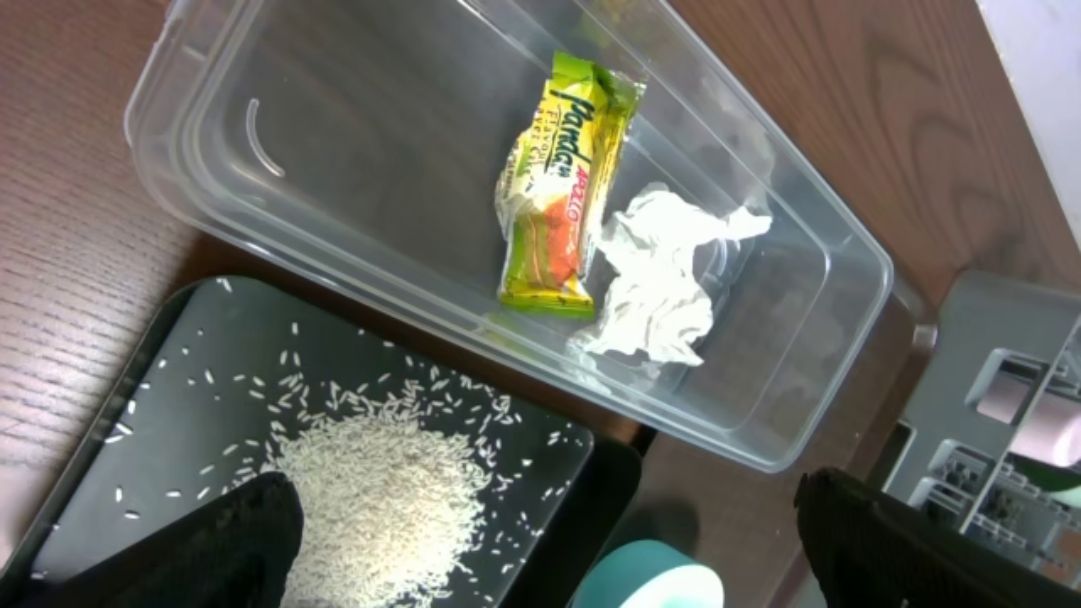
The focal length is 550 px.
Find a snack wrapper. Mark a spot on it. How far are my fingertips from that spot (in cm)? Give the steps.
Where the fingertips would meet: pixel (539, 499), depth ≈ 9.5 cm
Snack wrapper: pixel (558, 176), depth ≈ 25.0 cm
Forward = object depth − fingertip depth = 25.0 − 9.5 = 15.5 cm
Right of the fingertips ≈ 0.7 cm
Down from the fingertips ≈ -9.2 cm
Distance = √(forward² + right² + down²) = √(15.5² + 0.7² + (-9.2)²) = 18.0 cm
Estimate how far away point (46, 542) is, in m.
0.226
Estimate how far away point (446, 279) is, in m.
0.281
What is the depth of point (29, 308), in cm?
20.7
